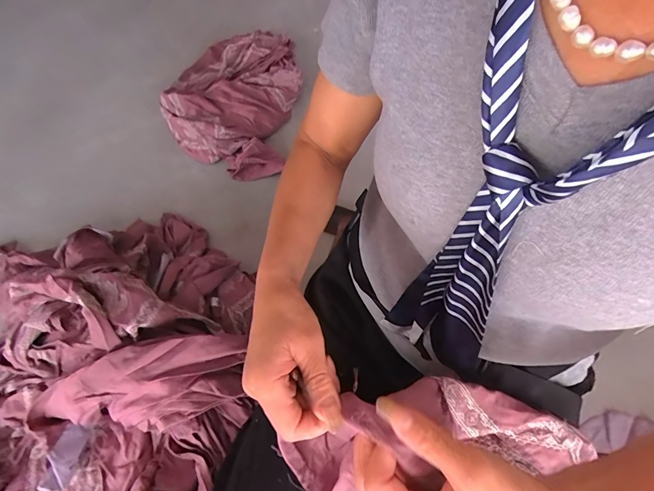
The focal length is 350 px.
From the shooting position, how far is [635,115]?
14.8 cm

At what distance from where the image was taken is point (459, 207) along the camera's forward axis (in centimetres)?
22.3

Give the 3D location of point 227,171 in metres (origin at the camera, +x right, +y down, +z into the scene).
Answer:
(-0.272, -0.202, 0.949)

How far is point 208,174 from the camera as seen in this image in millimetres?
967

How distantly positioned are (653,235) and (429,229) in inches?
4.65

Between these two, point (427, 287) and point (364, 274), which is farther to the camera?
point (364, 274)

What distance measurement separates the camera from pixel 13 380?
0.67 m

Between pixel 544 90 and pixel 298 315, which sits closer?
pixel 544 90

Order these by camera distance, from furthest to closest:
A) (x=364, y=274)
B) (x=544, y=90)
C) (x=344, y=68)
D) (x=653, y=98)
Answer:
(x=364, y=274) > (x=344, y=68) > (x=544, y=90) > (x=653, y=98)

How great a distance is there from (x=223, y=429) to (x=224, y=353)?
0.12 metres

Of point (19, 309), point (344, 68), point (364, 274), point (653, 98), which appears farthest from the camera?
point (19, 309)

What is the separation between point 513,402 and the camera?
12.44 inches

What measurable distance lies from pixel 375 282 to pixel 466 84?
224 mm

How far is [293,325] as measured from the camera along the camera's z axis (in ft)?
0.81

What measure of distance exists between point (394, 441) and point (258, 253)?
694 mm

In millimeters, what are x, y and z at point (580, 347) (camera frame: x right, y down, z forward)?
(222, 90, 306)

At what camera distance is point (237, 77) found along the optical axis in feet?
3.54

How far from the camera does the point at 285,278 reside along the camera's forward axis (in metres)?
0.28

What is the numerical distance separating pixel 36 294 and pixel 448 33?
2.292 feet

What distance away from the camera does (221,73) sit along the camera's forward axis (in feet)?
3.59

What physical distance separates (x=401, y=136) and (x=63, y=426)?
0.66m

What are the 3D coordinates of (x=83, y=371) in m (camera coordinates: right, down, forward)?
(-0.341, 0.177, 0.488)

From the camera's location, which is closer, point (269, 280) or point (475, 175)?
point (475, 175)
